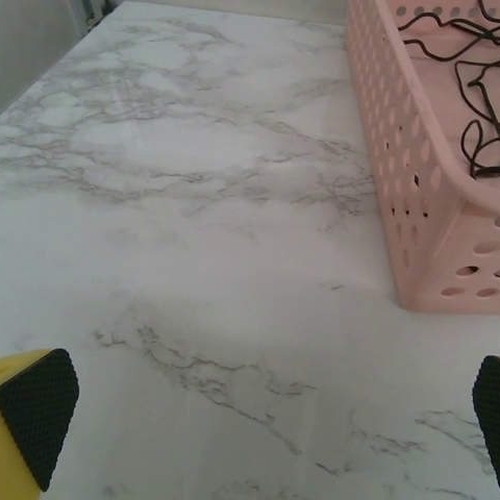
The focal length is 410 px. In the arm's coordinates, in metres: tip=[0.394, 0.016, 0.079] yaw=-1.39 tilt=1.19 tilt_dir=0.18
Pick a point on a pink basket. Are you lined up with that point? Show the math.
Pink basket: at (477, 247)
Where the gripper would land if lowered straight down: (271, 449)
Error right in the image ≈ 0.069 m
Error up in the image ≈ 0.053 m
Image right, in the arm's axes = (cos(yaw), sin(yaw)) = (cos(-1.39), sin(-1.39)) = (0.180, -0.984)
Image up, in the arm's axes = (-sin(yaw), cos(yaw)) = (0.984, 0.180)
Move = error right × image right + error up × image up = 0.069 × (0.180, -0.984) + 0.053 × (0.984, 0.180) = (0.065, -0.058) m
Goal = tip + move = (0.394, 0.016) + (0.065, -0.058) = (0.459, -0.042) m
Length of the move = √(0.065² + (-0.058)²) = 0.087 m
Lined up (within 0.02 m)? 0.087 ≥ 0.02, so no
